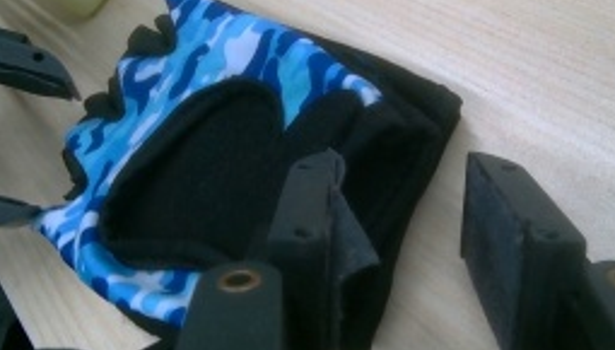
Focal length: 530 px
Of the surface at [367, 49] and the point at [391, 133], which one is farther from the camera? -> The surface at [367, 49].
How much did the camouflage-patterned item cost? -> Can't tell from the photo.
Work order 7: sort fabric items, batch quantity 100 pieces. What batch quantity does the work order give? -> 100 pieces
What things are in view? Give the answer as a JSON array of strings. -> ["blue camouflage and black fabric item", "black gripper fingers", "pale wood-grain surface", "yellowish object at the top left edge"]
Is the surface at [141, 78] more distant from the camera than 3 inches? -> Yes.
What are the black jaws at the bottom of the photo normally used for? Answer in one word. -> Gripping
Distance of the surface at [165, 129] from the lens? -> 5.6 inches.
